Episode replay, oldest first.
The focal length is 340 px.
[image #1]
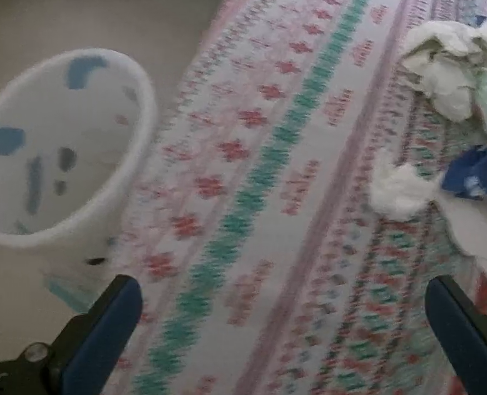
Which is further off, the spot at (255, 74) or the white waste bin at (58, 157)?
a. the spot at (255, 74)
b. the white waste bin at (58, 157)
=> b. the white waste bin at (58, 157)
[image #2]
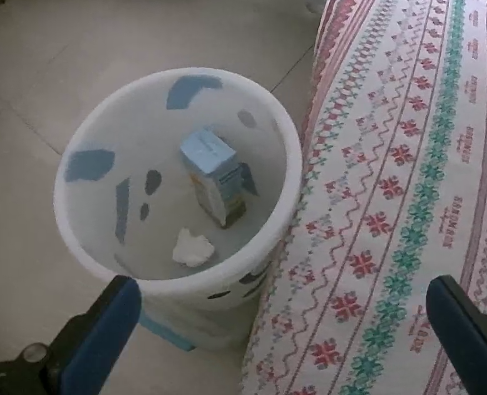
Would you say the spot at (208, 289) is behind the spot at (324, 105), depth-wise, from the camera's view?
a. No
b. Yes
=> a. No
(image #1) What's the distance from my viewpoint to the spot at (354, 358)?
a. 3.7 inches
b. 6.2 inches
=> b. 6.2 inches
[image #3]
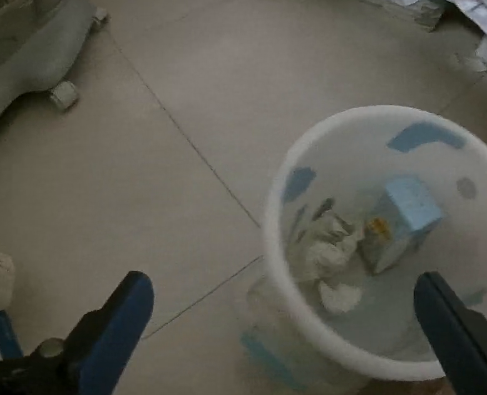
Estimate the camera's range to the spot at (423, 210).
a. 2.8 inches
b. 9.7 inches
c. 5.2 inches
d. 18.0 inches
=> b. 9.7 inches
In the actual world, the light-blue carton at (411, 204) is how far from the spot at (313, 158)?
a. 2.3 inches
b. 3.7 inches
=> b. 3.7 inches
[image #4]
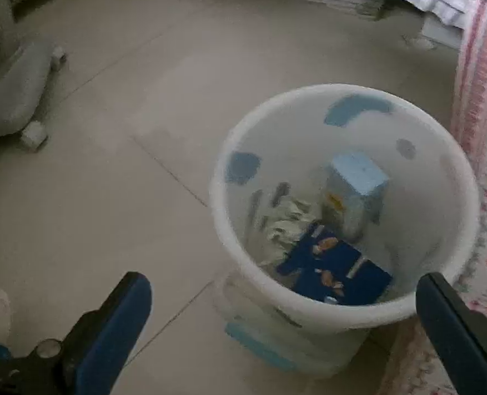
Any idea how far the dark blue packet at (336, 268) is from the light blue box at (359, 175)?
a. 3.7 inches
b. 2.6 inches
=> a. 3.7 inches
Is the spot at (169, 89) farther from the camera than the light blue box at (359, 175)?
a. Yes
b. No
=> a. Yes
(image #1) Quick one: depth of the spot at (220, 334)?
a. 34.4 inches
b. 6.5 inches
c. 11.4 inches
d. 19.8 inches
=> b. 6.5 inches
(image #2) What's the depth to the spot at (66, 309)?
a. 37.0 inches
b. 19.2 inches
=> b. 19.2 inches
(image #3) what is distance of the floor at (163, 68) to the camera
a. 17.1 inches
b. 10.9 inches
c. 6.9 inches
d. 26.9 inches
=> d. 26.9 inches
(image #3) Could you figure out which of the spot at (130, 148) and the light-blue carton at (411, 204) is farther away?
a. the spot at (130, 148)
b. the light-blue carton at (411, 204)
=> a. the spot at (130, 148)
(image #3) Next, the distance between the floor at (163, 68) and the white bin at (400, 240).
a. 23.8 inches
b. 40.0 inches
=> a. 23.8 inches
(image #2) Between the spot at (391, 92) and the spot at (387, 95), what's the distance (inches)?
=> 0.2 inches
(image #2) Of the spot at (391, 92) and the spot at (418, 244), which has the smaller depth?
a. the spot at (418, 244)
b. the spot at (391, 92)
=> a. the spot at (418, 244)
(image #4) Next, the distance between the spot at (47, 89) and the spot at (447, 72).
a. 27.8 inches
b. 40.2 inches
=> b. 40.2 inches
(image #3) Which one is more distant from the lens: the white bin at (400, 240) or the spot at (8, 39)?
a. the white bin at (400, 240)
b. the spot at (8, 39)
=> b. the spot at (8, 39)
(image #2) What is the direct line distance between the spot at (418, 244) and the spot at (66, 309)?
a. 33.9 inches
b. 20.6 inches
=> b. 20.6 inches
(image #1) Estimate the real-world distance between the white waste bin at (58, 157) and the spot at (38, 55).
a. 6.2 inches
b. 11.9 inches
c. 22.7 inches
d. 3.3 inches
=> c. 22.7 inches
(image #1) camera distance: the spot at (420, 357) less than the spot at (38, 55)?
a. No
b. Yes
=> b. Yes
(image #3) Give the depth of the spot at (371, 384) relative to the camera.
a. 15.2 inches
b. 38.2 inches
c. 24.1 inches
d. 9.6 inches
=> a. 15.2 inches
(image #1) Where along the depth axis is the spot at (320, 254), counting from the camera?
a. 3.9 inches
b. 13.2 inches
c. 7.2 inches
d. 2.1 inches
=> c. 7.2 inches
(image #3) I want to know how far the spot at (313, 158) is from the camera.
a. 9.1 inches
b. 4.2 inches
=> a. 9.1 inches
